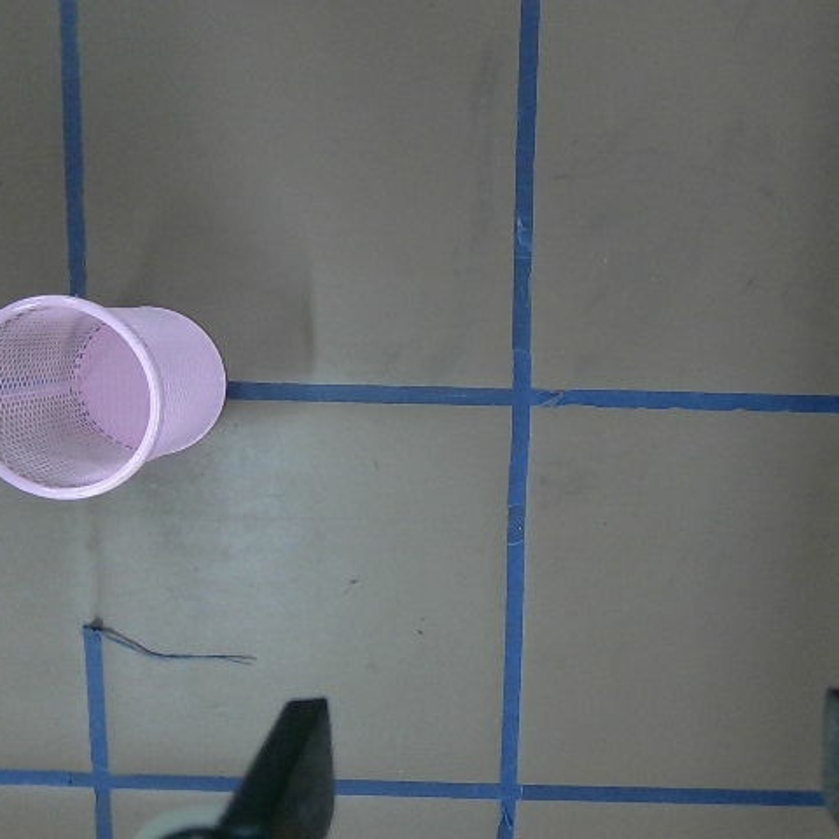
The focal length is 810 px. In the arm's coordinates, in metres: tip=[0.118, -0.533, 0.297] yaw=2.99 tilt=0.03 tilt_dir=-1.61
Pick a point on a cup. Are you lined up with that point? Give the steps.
Cup: pixel (81, 394)
Going straight down, the gripper lands at: (537, 478)
Error right in the image ~ -0.251 m
Error up in the image ~ 0.055 m
Image right, in the arm's axes = (cos(yaw), sin(yaw)) = (cos(2.99), sin(2.99)) = (-0.989, 0.151)
Image up, in the arm's axes = (-sin(yaw), cos(yaw)) = (-0.151, -0.989)
Move = error right * image right + error up * image up = -0.251 * (-0.989, 0.151) + 0.055 * (-0.151, -0.989) = (0.240, -0.092) m
New position = tip + move = (0.118, -0.533) + (0.240, -0.092) = (0.358, -0.625) m
Length of the move = sqrt(0.240**2 + (-0.092)**2) = 0.257 m
Lined up (within 0.02 m)? 0.257 >= 0.02, so no
